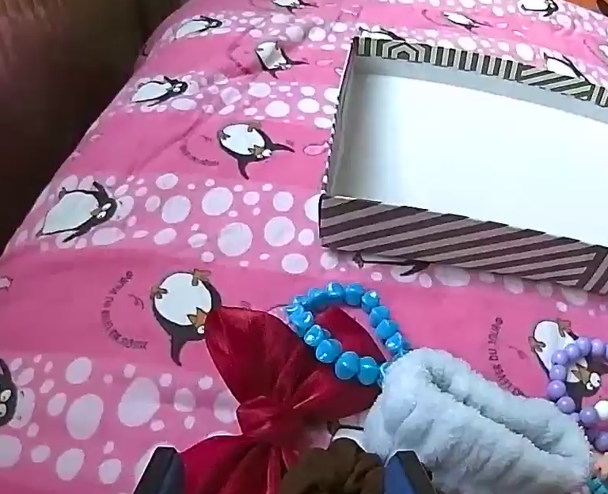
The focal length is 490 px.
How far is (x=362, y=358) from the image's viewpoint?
0.657 feet

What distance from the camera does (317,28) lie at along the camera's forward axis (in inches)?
18.14

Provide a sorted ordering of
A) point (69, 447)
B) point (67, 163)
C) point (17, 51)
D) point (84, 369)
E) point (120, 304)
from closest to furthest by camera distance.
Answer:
point (69, 447) < point (84, 369) < point (120, 304) < point (67, 163) < point (17, 51)

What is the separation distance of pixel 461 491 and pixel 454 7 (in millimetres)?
528

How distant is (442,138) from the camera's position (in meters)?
0.338

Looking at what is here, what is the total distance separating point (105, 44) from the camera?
1.889 feet

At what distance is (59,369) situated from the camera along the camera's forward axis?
204mm

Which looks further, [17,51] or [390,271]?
[17,51]

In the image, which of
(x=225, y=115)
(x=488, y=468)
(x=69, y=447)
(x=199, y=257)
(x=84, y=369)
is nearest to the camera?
(x=488, y=468)

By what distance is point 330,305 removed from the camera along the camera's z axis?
23.4 centimetres

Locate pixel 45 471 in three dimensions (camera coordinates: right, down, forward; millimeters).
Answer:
(-109, 90, 168)

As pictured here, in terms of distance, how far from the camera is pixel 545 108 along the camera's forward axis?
0.386 metres

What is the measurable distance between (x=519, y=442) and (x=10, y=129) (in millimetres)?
491

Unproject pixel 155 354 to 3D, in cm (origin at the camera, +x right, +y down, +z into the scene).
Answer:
(-6.8, 4.8, 21.2)

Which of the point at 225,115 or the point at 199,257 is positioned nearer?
the point at 199,257

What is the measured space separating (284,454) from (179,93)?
295 mm

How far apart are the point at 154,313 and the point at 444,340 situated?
5.51 inches

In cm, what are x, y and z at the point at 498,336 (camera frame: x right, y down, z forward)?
(9.5, 4.0, 22.2)

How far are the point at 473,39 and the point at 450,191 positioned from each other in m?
0.257

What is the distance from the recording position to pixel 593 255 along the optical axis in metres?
0.221

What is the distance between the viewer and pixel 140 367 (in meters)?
0.206

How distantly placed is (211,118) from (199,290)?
0.518 ft

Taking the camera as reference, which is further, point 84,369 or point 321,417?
point 84,369
